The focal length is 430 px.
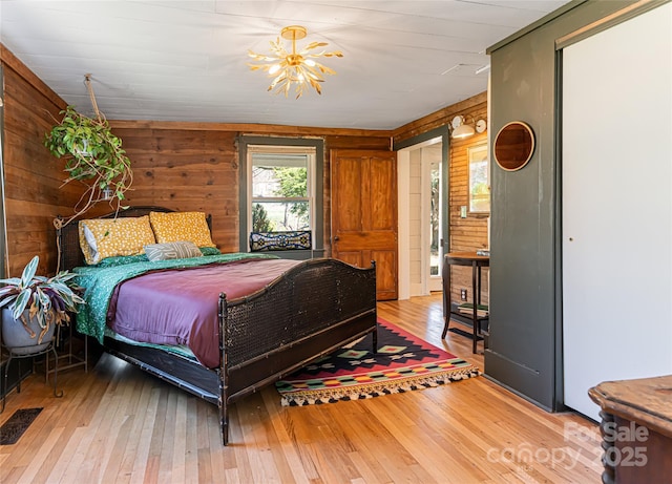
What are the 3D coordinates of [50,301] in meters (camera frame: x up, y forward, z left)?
(-0.39, 2.83, 1.86)

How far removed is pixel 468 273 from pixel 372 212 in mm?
1705

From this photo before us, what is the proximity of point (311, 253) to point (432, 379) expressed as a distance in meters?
3.06

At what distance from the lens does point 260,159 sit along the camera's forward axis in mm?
5715

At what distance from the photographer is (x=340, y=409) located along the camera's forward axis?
2656 mm

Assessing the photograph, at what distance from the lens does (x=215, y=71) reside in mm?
3525

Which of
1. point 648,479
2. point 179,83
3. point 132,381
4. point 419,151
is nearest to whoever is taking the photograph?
point 648,479

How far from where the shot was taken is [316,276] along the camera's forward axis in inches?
117

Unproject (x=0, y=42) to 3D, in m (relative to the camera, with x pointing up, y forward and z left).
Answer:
(1.33, 2.89, 2.24)

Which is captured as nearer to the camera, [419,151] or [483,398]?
[483,398]

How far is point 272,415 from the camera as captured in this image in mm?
2592

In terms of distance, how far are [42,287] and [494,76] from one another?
3377mm

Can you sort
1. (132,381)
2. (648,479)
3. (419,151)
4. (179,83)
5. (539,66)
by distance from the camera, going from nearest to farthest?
(648,479) < (539,66) < (132,381) < (179,83) < (419,151)

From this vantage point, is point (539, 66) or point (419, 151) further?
point (419, 151)

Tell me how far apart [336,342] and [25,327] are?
2046 mm

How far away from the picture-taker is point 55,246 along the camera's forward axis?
402 cm

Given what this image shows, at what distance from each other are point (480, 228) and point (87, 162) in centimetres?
381

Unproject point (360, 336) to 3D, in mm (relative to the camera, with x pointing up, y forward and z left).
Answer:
(-771, 3535, -201)

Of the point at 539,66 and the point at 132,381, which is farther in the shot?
the point at 132,381

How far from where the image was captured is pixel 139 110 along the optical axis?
4.66 meters

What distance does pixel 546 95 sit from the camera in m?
2.62

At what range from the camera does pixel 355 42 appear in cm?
298

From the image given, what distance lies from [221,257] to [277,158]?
2.28m
